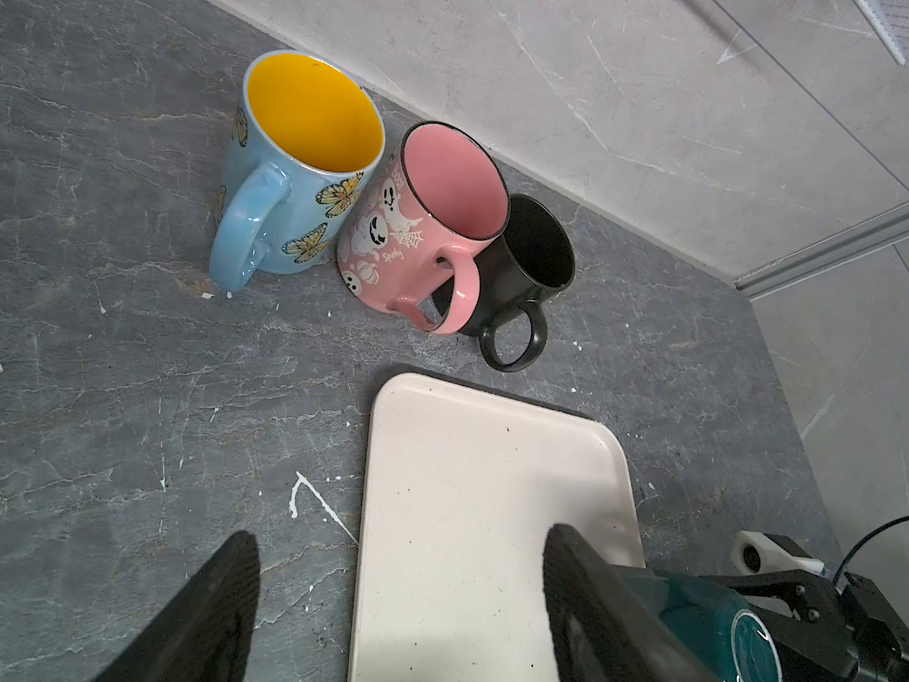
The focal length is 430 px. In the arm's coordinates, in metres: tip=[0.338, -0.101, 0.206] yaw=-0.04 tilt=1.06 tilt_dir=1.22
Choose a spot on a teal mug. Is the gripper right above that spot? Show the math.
Teal mug: at (291, 109)
Spot straight below the gripper: (235, 572)
Offset right in the image ≈ -0.025 m (measured parallel to the ground, though from here the point appears right of the landing spot)
Offset up in the image ≈ 0.244 m
Image right, in the arm's axes = (cos(yaw), sin(yaw)) = (cos(-0.04), sin(-0.04)) = (0.999, -0.040)
Image up, in the arm's axes = (-sin(yaw), cos(yaw)) = (0.040, 0.999)
Move = offset right × image right + offset up × image up = -0.025 × (0.999, -0.040) + 0.244 × (0.040, 0.999) = (-0.015, 0.245) m
Target = tip + move = (0.338, -0.101) + (-0.015, 0.245) = (0.323, 0.144) m
Distance to move = √((-0.015)² + 0.245²) = 0.245 m
Lined up (within 0.02 m)? 0.245 ≥ 0.02, so no
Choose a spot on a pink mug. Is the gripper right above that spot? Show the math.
Pink mug: at (427, 218)
Spot straight below the gripper: (235, 572)
Offset right in the image ≈ 0.059 m
Offset up in the image ≈ 0.173 m
Image right, in the arm's axes = (cos(yaw), sin(yaw)) = (cos(-0.04), sin(-0.04)) = (0.999, -0.040)
Image up, in the arm's axes = (-sin(yaw), cos(yaw)) = (0.040, 0.999)
Move = offset right × image right + offset up × image up = 0.059 × (0.999, -0.040) + 0.173 × (0.040, 0.999) = (0.066, 0.170) m
Target = tip + move = (0.338, -0.101) + (0.066, 0.170) = (0.404, 0.069) m
Distance to move = √(0.066² + 0.170²) = 0.182 m
Lined up (within 0.02 m)? 0.182 ≥ 0.02, so no
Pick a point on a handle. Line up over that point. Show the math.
Handle: at (240, 247)
Spot straight below the gripper: (235, 572)
Offset right in the image ≈ -0.037 m
Offset up in the image ≈ 0.137 m
Image right, in the arm's axes = (cos(yaw), sin(yaw)) = (cos(-0.04), sin(-0.04)) = (0.999, -0.040)
Image up, in the arm's axes = (-sin(yaw), cos(yaw)) = (0.040, 0.999)
Move = offset right × image right + offset up × image up = -0.037 × (0.999, -0.040) + 0.137 × (0.040, 0.999) = (-0.031, 0.138) m
Target = tip + move = (0.338, -0.101) + (-0.031, 0.138) = (0.307, 0.037) m
Distance to move = √((-0.031)² + 0.138²) = 0.141 m
Lined up before the move (within 0.02 m)? 0.141 ≥ 0.02, so no
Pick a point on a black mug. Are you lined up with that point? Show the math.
Black mug: at (538, 245)
Spot straight below the gripper: (235, 572)
Offset right in the image ≈ 0.196 m
Offset up in the image ≈ 0.228 m
Image right, in the arm's axes = (cos(yaw), sin(yaw)) = (cos(-0.04), sin(-0.04)) = (0.999, -0.040)
Image up, in the arm's axes = (-sin(yaw), cos(yaw)) = (0.040, 0.999)
Move = offset right × image right + offset up × image up = 0.196 × (0.999, -0.040) + 0.228 × (0.040, 0.999) = (0.205, 0.220) m
Target = tip + move = (0.338, -0.101) + (0.205, 0.220) = (0.543, 0.119) m
Distance to move = √(0.205² + 0.220²) = 0.301 m
Lined up (within 0.02 m)? 0.301 ≥ 0.02, so no
